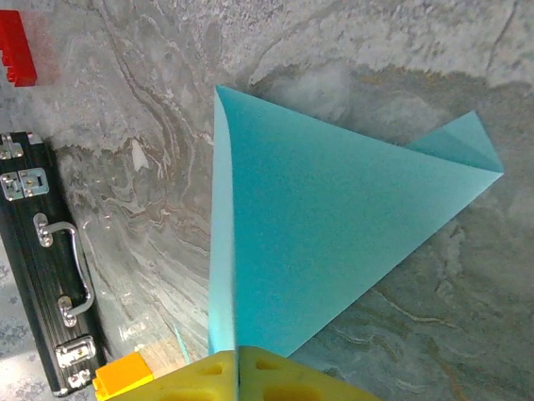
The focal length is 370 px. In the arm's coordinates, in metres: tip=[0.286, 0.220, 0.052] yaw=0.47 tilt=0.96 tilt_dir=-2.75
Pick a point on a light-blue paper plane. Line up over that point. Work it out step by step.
Light-blue paper plane: pixel (323, 205)
Spot straight below the gripper: (329, 319)
Gap right in the picture: about -0.003 m
Gap up in the picture: about 0.036 m
Picture right, in the arm's axes = (cos(yaw), sin(yaw)) = (cos(0.47), sin(0.47)) = (0.892, 0.453)
Picture up, in the arm's axes = (-sin(yaw), cos(yaw)) = (-0.453, 0.892)
Move = gap right * picture right + gap up * picture up = -0.003 * (0.892, 0.453) + 0.036 * (-0.453, 0.892) = (-0.019, 0.031) m
Goal = tip + move = (0.286, 0.220) + (-0.019, 0.031) = (0.267, 0.251) m
Distance to move = sqrt((-0.019)^2 + 0.031^2) = 0.036 m
Lined up already (within 0.02 m)? 0.036 >= 0.02, so no
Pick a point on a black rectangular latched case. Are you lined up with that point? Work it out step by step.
Black rectangular latched case: pixel (19, 169)
Spot straight below the gripper: (329, 319)
Gap right in the picture: about -0.366 m
Gap up in the picture: about -0.010 m (measured in the arm's xy plane; from this camera angle, the point appears above the landing spot)
Picture right, in the arm's axes = (cos(yaw), sin(yaw)) = (cos(0.47), sin(0.47)) = (0.892, 0.453)
Picture up, in the arm's axes = (-sin(yaw), cos(yaw)) = (-0.453, 0.892)
Move = gap right * picture right + gap up * picture up = -0.366 * (0.892, 0.453) + (-0.010) * (-0.453, 0.892) = (-0.322, -0.175) m
Goal = tip + move = (0.286, 0.220) + (-0.322, -0.175) = (-0.036, 0.045) m
Distance to move = sqrt((-0.322)^2 + (-0.175)^2) = 0.366 m
Lined up (within 0.02 m)? 0.366 >= 0.02, so no
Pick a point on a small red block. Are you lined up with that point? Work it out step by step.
Small red block: pixel (6, 23)
Spot straight below the gripper: (329, 319)
Gap right in the picture: about -0.394 m
Gap up in the picture: about 0.126 m
Picture right, in the arm's axes = (cos(yaw), sin(yaw)) = (cos(0.47), sin(0.47)) = (0.892, 0.453)
Picture up, in the arm's axes = (-sin(yaw), cos(yaw)) = (-0.453, 0.892)
Move = gap right * picture right + gap up * picture up = -0.394 * (0.892, 0.453) + 0.126 * (-0.453, 0.892) = (-0.409, -0.066) m
Goal = tip + move = (0.286, 0.220) + (-0.409, -0.066) = (-0.123, 0.154) m
Distance to move = sqrt((-0.409)^2 + (-0.066)^2) = 0.414 m
Lined up (within 0.02 m)? 0.414 >= 0.02, so no
